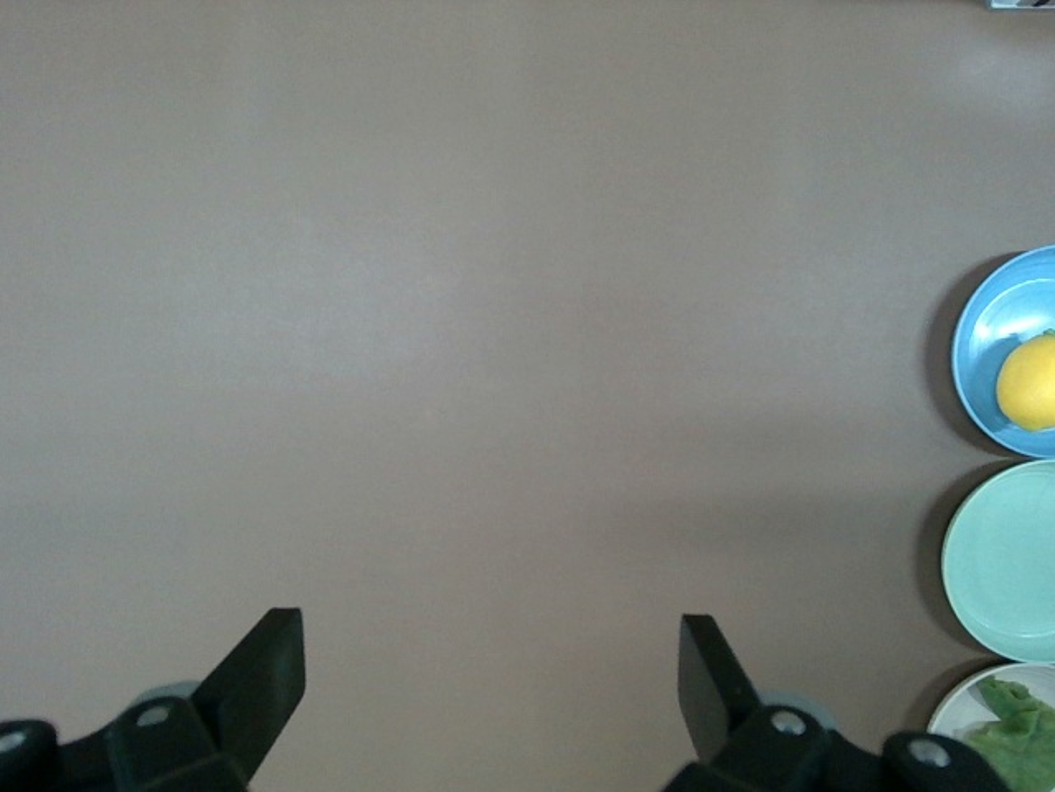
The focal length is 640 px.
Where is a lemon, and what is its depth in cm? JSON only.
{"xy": [1026, 381], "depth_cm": 56.1}
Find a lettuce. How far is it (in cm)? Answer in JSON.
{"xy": [1019, 721], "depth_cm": 60.8}
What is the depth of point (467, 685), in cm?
63.4
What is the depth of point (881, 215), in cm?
60.4
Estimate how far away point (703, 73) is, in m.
0.597
